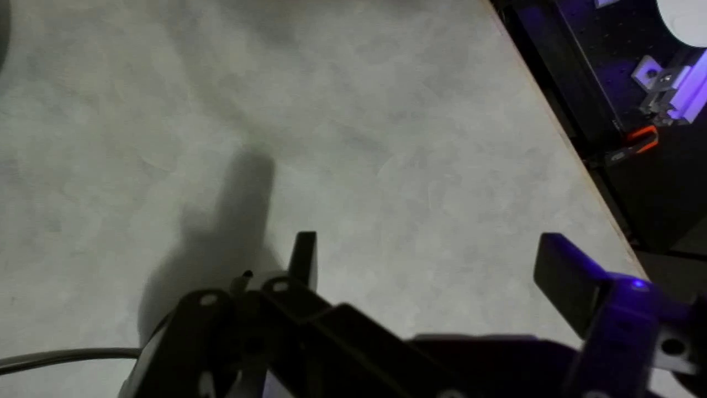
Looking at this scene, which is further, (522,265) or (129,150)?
(522,265)

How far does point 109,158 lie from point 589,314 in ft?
1.404

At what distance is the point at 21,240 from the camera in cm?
39.5

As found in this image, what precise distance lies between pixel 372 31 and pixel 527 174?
0.854 ft

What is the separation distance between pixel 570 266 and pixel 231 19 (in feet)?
1.325

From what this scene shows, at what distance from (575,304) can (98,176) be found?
428 millimetres

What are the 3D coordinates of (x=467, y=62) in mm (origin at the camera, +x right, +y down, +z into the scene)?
(133, -164, 480)

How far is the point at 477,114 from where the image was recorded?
1.608 feet

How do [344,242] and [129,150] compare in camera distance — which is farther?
[344,242]

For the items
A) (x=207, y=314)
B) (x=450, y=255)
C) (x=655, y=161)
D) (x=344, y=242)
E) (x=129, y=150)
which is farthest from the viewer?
(x=655, y=161)

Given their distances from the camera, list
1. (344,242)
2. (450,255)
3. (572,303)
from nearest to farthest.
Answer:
1. (572,303)
2. (344,242)
3. (450,255)

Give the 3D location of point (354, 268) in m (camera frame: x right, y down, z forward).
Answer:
(0.000, 0.078, 0.471)

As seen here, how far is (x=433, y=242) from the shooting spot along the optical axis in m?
0.491

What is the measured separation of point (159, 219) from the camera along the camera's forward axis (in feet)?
1.376

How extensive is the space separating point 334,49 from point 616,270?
478 mm

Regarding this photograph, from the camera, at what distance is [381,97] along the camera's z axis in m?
0.462

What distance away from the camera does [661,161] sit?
57.4cm

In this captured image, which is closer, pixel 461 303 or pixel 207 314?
pixel 207 314

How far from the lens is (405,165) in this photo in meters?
0.475

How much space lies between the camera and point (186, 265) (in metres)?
0.430

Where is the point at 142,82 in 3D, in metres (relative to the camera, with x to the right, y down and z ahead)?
(-0.211, -0.119, 0.404)

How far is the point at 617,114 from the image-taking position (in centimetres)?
55.8

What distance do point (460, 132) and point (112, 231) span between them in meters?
0.396
